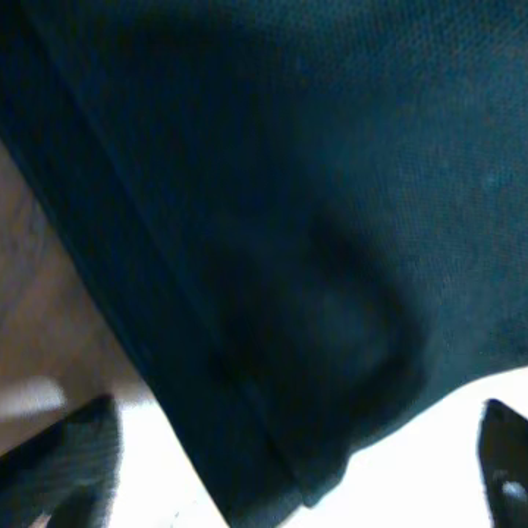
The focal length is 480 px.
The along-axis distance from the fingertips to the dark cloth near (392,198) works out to 19 millimeters.
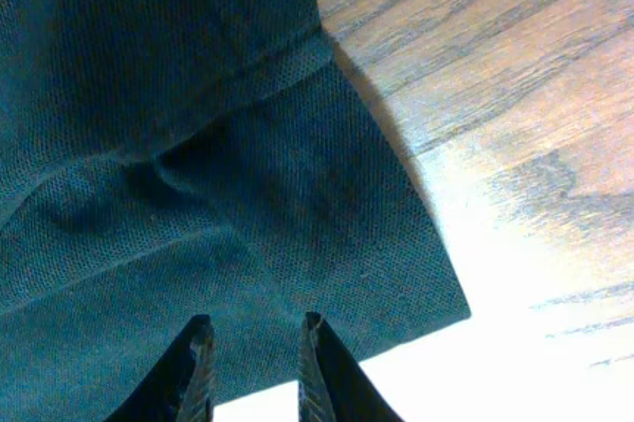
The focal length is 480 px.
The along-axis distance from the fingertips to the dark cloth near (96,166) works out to 35 millimeters.
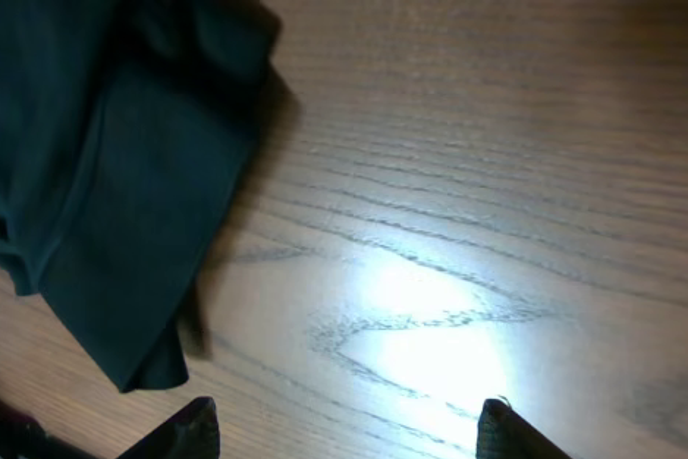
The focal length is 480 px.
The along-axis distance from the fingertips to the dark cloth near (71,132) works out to 131 millimeters.
